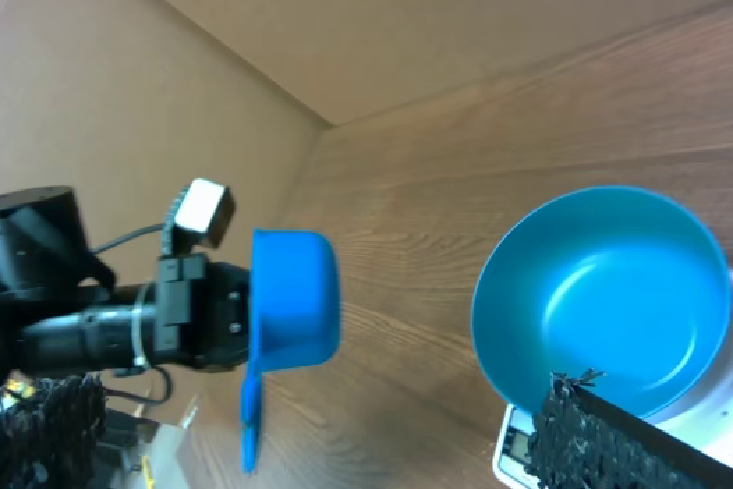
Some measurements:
| fingertip plane to the scale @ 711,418 | 14 centimeters |
| in-plane offset from the gripper's centerline to the scale | Right: 24 centimeters and down: 15 centimeters |
| lateral correction for the small blue scoop @ 296,296 | Left |
| remaining stroke from the jaw tips to the small blue scoop @ 296,296 | 13 centimeters |
